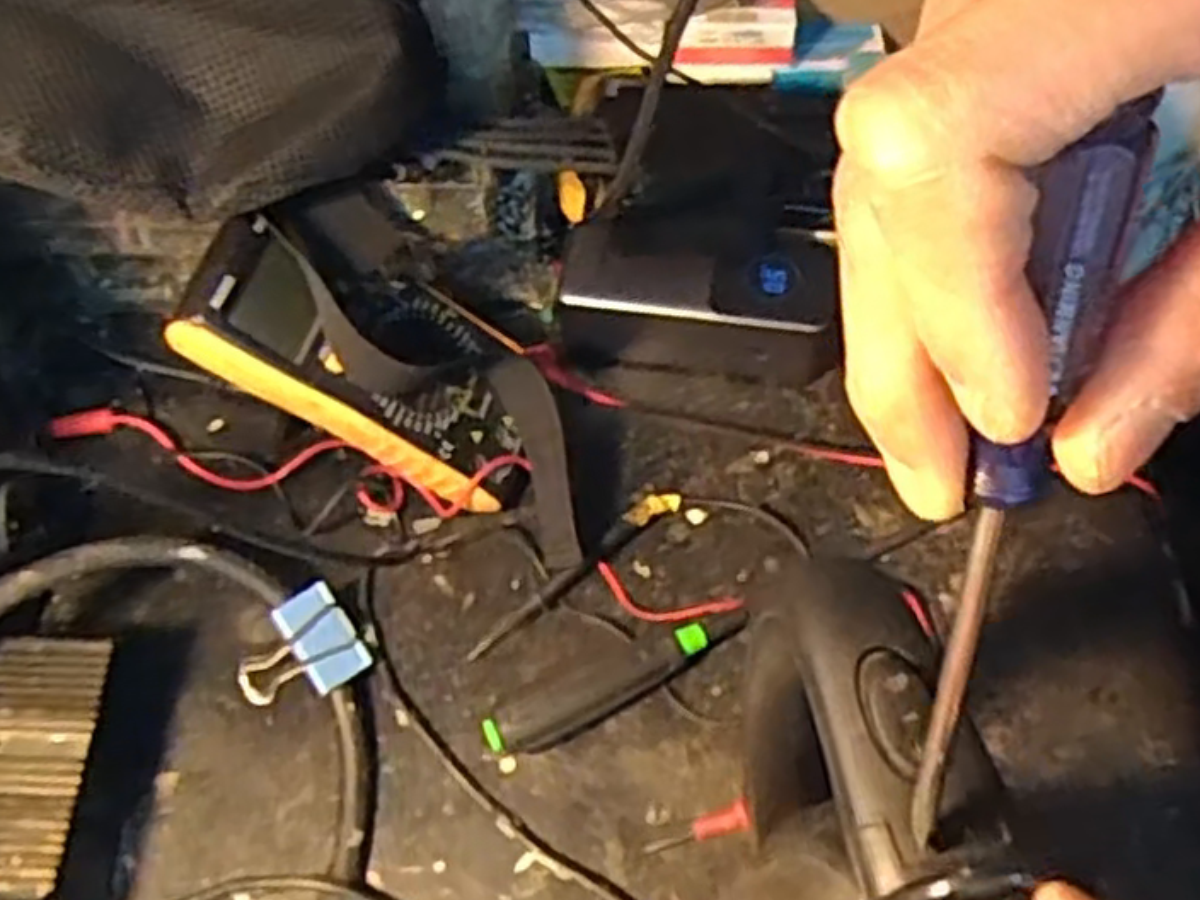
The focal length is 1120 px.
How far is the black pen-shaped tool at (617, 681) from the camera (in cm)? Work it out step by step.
Opposite edges: (484, 741), (744, 626)
Real size parallel to the image plane: about 11.9 cm
Size in the image = sqrt((744 - 484)^2 + (741 - 626)^2) = 284 px
Distance = focal length * real size / size in the image = 1120 * 11.9 / 284 = 46.9 cm
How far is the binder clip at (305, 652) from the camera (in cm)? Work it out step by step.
Opposite edges: (239, 688), (353, 620)
Real size parallel to the image plane: about 5.7 cm
Size in the image = sqrt((353 - 239)^2 + (688 - 620)^2) = 133 px
Distance = focal length * real size / size in the image = 1120 * 5.7 / 133 = 48.0 cm
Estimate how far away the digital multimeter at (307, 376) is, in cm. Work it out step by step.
Opposite edges: (192, 273), (514, 450)
Real size parallel to the image plane: about 16.4 cm
Size in the image = sqrt((514 - 192)^2 + (450 - 273)^2) = 367 px
Distance = focal length * real size / size in the image = 1120 * 16.4 / 367 = 50.0 cm
